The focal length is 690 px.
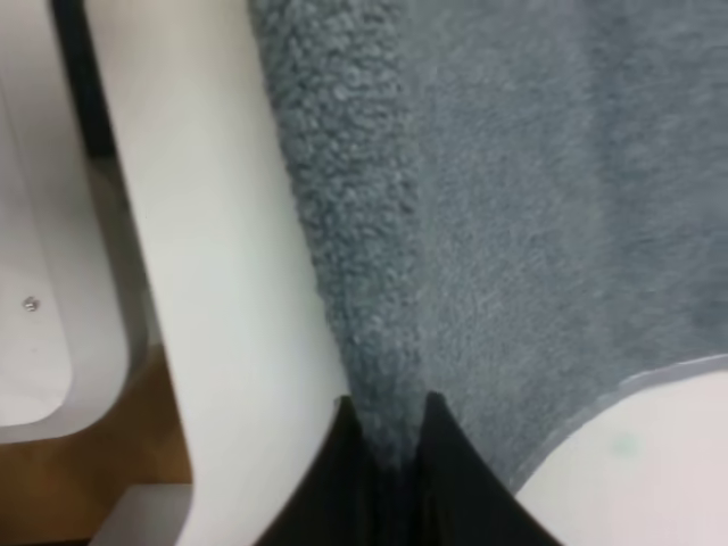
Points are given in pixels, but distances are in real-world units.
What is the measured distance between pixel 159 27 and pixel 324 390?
0.130 metres

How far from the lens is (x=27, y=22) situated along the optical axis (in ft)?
0.688

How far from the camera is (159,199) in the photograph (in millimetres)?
229

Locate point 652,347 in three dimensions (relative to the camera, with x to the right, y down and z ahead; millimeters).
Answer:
(98, 25, 239)

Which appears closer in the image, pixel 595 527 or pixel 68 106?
pixel 68 106

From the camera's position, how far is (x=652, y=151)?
0.217 m

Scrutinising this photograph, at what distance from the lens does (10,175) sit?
0.738 feet

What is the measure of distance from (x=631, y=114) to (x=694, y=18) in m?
0.031

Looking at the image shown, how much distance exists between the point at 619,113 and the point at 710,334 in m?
0.082

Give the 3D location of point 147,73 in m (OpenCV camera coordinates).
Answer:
(-0.068, -0.062, 0.217)

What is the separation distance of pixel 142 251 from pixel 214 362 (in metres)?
0.046

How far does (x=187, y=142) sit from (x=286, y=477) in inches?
4.97

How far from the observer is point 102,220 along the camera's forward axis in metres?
0.229

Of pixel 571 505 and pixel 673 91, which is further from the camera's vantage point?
pixel 571 505

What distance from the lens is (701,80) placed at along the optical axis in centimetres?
20.9

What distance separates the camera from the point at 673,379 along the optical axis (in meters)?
0.243

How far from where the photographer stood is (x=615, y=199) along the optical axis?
8.78 inches

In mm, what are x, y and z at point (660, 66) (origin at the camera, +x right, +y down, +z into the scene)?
(88, -62, 209)

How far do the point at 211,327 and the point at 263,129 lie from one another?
7.1cm

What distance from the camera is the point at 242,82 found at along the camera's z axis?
21.6cm
